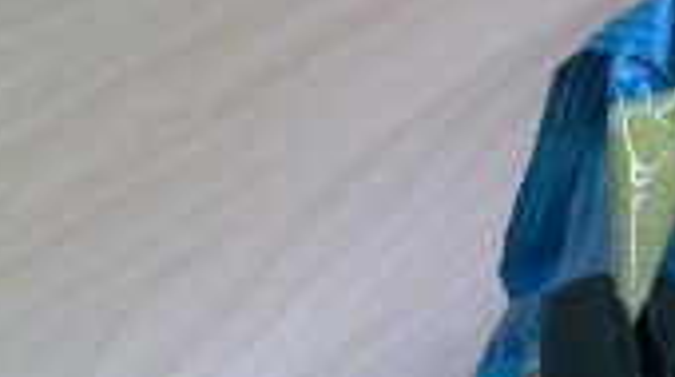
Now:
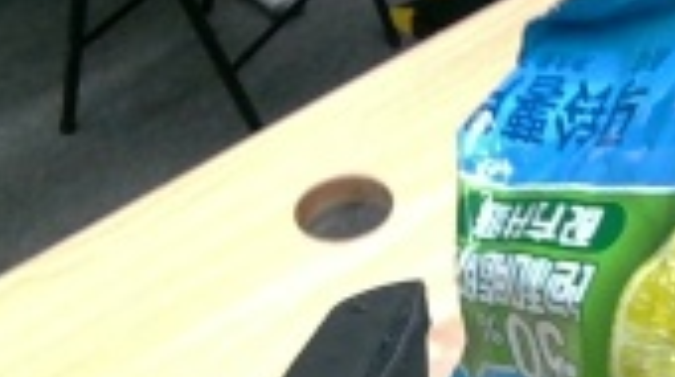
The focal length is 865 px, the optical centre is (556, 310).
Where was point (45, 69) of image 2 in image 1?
out of view
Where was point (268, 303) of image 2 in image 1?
out of view
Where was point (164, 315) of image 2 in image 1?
out of view
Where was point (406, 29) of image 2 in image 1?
out of view
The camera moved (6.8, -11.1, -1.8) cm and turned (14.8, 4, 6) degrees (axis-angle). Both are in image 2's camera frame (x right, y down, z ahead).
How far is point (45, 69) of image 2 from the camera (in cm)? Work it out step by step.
Same point in image 1: out of view, so can't triangulate
Estimated depth ≈ 166.6 cm
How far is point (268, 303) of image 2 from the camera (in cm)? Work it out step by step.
Same point in image 1: out of view, so can't triangulate
Estimated depth ≈ 39.7 cm
